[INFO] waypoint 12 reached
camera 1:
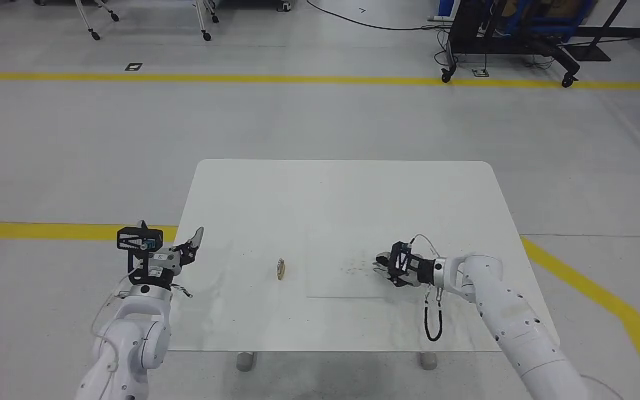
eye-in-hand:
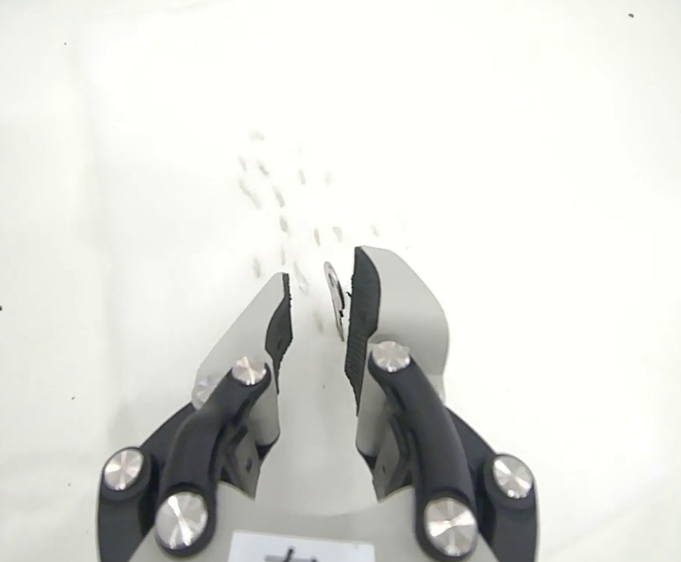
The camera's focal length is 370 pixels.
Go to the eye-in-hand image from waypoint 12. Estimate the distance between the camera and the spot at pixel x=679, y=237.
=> 20.4 centimetres
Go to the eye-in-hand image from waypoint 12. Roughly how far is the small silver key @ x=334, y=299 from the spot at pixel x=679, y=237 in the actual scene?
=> 19.5 centimetres
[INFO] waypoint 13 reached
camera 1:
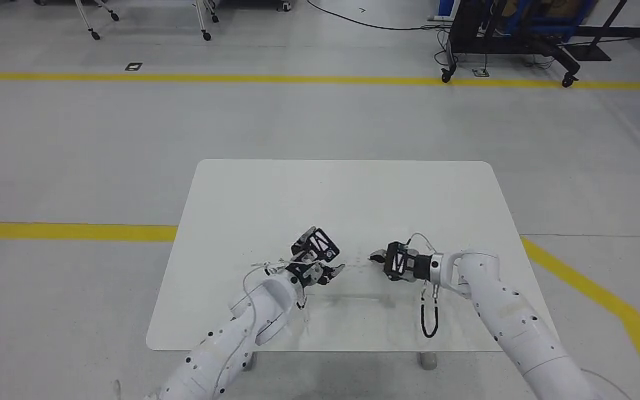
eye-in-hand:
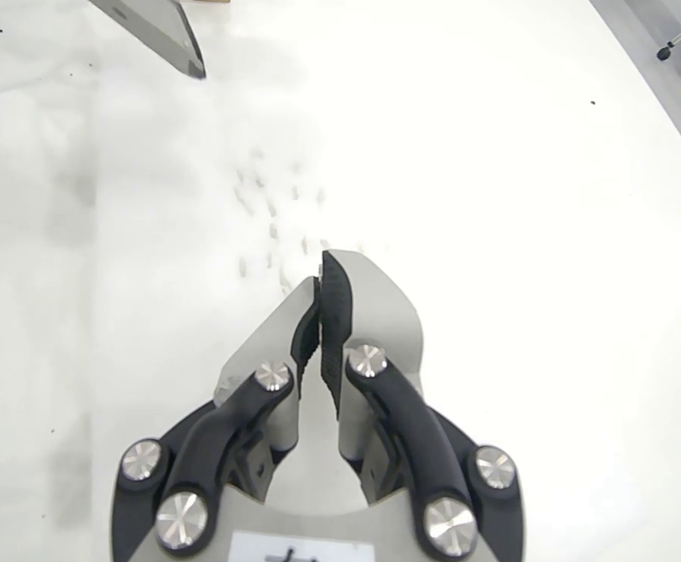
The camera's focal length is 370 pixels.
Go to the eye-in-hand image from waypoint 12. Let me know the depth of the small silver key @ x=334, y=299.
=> 15.8 centimetres
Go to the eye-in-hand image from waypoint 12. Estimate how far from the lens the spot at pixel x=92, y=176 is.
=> 15.8 centimetres
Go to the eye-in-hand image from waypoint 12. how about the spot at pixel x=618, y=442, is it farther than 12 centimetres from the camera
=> Yep
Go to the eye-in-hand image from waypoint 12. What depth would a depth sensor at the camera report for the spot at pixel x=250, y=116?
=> 18.0 centimetres
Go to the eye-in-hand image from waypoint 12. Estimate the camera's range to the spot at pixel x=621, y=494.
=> 15.7 centimetres
